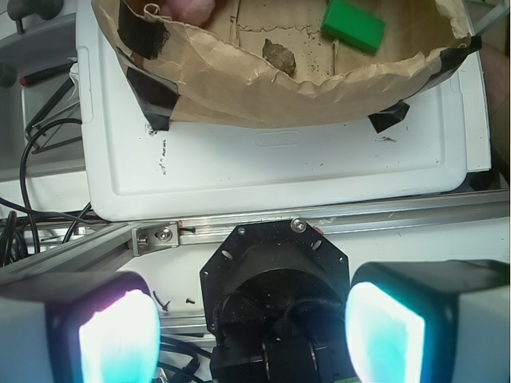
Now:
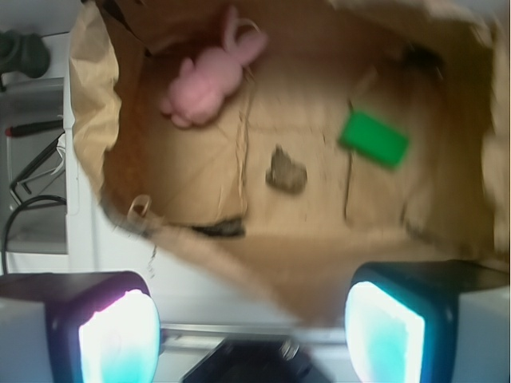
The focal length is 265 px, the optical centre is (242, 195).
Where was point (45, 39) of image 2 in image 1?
out of view
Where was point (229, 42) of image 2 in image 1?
out of view
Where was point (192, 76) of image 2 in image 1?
out of view
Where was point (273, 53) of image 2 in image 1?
out of view
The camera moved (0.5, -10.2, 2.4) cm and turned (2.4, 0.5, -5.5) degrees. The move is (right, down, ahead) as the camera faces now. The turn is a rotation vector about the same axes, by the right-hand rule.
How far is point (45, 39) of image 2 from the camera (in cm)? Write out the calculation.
In image 1: out of view, so can't triangulate
Depth by eye ≈ 27.8 cm
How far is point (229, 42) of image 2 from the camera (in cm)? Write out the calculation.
In image 1: out of view, so can't triangulate
Depth by eye ≈ 21.5 cm
